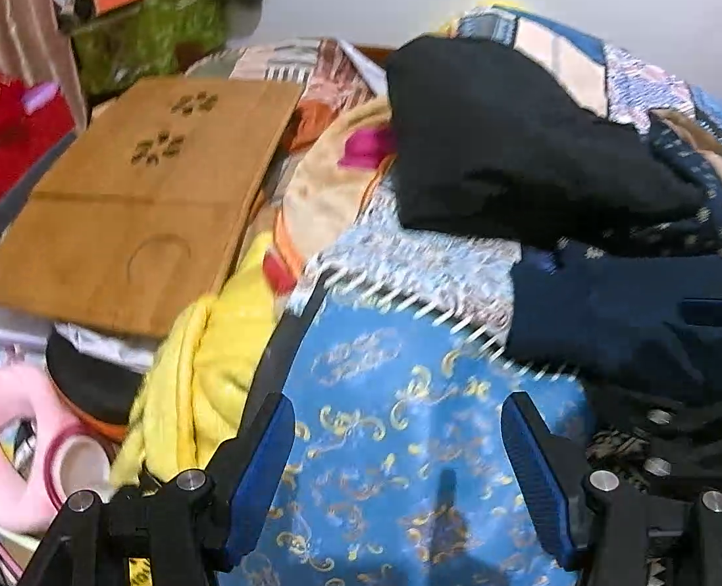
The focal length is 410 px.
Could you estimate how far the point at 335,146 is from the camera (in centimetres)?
43.7

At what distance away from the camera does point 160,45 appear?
956 mm

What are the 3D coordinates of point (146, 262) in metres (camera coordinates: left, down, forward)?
(0.211, -0.030, 0.356)

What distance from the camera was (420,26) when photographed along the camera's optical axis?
3.819 feet

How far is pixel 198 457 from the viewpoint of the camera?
189 mm

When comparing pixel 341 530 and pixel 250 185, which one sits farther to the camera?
pixel 250 185

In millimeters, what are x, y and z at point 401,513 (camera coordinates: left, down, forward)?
(-16, 98, 160)

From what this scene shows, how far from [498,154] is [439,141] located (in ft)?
0.15

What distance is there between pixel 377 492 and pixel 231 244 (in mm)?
290

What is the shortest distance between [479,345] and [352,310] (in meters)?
0.07

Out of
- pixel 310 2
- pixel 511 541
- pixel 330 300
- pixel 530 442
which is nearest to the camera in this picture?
pixel 530 442

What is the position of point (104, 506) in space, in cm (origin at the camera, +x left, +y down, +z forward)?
(5.8, 4.6, 6.7)

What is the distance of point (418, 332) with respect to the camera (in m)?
0.20

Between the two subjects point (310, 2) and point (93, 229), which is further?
point (310, 2)

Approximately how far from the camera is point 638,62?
515mm

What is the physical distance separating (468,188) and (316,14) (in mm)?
1348

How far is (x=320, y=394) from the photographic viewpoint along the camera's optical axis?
0.613 ft

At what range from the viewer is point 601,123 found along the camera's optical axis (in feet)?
1.19

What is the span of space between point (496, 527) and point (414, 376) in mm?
84

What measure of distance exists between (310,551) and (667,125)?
508 millimetres

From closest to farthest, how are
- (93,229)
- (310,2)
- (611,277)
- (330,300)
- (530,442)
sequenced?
(530,442)
(330,300)
(611,277)
(93,229)
(310,2)

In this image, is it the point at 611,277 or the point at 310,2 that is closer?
the point at 611,277

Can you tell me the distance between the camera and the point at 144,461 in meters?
0.20
